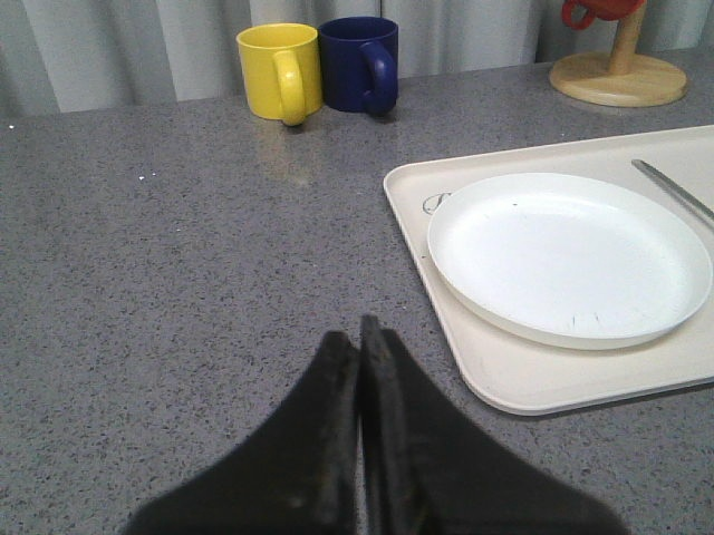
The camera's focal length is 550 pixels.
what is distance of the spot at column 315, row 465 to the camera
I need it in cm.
The spot at column 315, row 465 sits about 6.9 cm away.
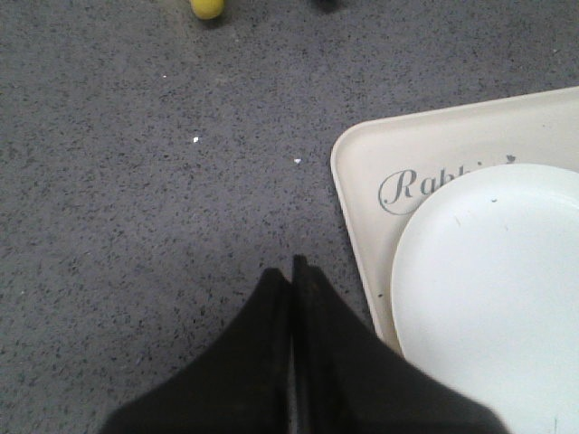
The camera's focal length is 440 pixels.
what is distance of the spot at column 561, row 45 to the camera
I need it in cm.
The spot at column 561, row 45 sits about 36.7 cm away.
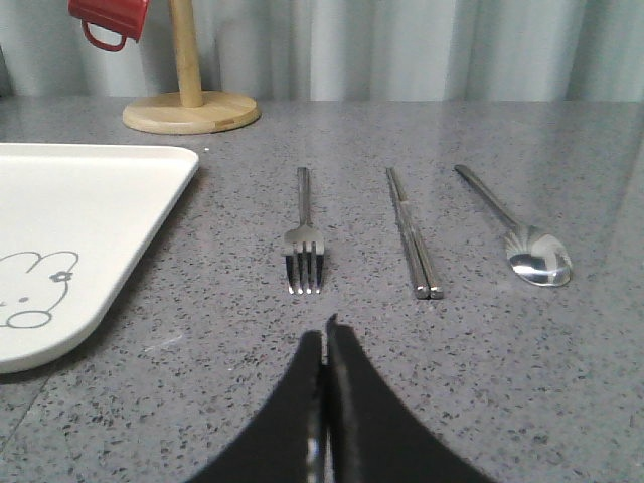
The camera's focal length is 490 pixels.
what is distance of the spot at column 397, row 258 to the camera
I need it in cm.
The spot at column 397, row 258 sits about 30.3 cm away.
